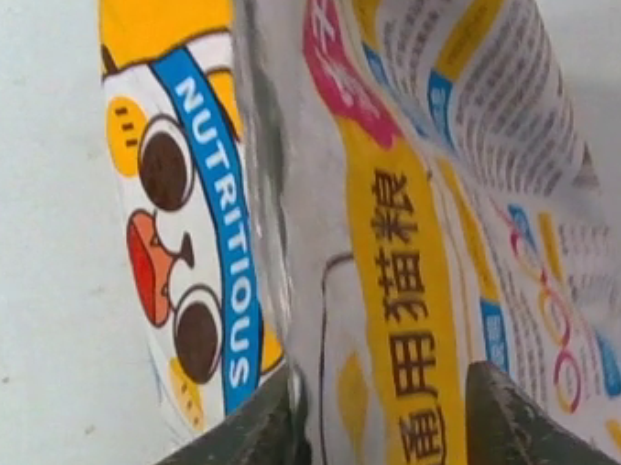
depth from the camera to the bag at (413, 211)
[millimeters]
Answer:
It's roughly 179 millimeters from the lens.
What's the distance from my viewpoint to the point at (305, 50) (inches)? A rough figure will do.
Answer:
The camera is 6 inches from the point at (305, 50).
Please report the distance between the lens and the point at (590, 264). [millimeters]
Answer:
The depth is 289 millimeters.
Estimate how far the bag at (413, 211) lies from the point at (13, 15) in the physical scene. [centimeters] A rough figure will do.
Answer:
Close to 31 centimeters.
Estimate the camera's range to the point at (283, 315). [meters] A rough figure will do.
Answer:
Close to 0.14 meters.
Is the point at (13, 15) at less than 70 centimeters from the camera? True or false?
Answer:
True.
